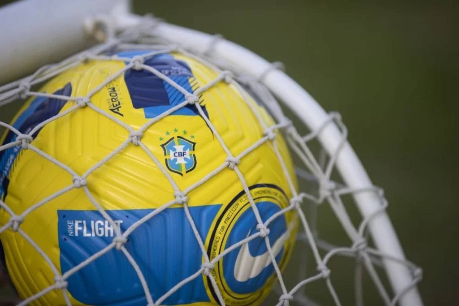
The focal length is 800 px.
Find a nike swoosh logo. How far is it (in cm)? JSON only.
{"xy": [256, 262], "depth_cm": 58.6}
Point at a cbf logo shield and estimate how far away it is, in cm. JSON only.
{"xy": [179, 155], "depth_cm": 56.2}
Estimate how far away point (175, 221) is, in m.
0.557
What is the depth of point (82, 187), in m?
0.550
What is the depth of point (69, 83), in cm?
61.1
